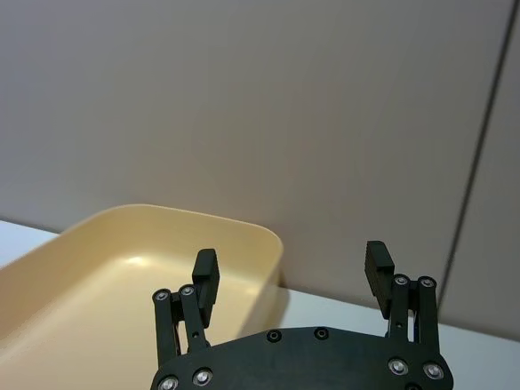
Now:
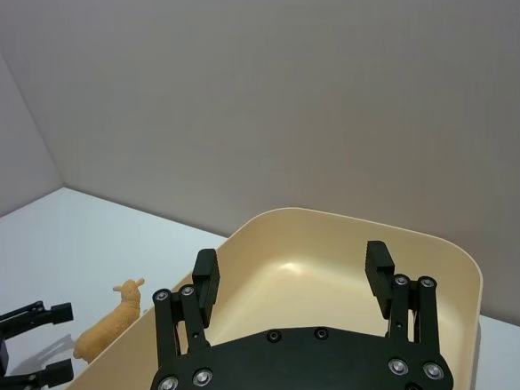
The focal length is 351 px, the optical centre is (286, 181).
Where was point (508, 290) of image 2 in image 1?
[311, 267]
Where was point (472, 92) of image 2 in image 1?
[275, 108]
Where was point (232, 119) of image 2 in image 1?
[85, 120]
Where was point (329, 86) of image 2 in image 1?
[171, 96]
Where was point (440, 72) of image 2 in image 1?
[252, 91]
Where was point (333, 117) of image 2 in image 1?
[175, 123]
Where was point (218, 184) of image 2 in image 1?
[69, 185]
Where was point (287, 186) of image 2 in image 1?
[136, 185]
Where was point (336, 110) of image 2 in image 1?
[177, 117]
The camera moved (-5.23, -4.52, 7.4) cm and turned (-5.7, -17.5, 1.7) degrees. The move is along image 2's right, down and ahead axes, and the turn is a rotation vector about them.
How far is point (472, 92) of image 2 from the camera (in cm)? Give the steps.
In image 1: (275, 108)
Lens distortion: small
Without the rotation = (275, 108) rotated by (5.7, 17.5, -1.7) degrees = (383, 66)
Shift in x = 383 − 472 = -89 px
Pixels from centre = 383 − 286 = 97 px
Depth = (focal length × move right − pixels from centre × move ahead) / shift = (351 × (-5.23) − 97 × 7.4) / (-89) = (-1835.73 − 717.8) / (-89) = -2553.53 / (-89) = 28.7 cm
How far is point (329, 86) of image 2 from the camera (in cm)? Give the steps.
In image 1: (171, 96)
Lens distortion: small
Without the rotation = (171, 96) rotated by (5.7, 17.5, -1.7) degrees = (278, 65)
Shift in x = 278 − 329 = -51 px
Pixels from centre = 278 − 286 = -8 px
Depth = (focal length × move right − pixels from centre × move ahead) / shift = (351 × (-5.23) − (-8) × 7.4) / (-51) = (-1835.73 − (-59.2)) / (-51) = -1776.53 / (-51) = 34.8 cm
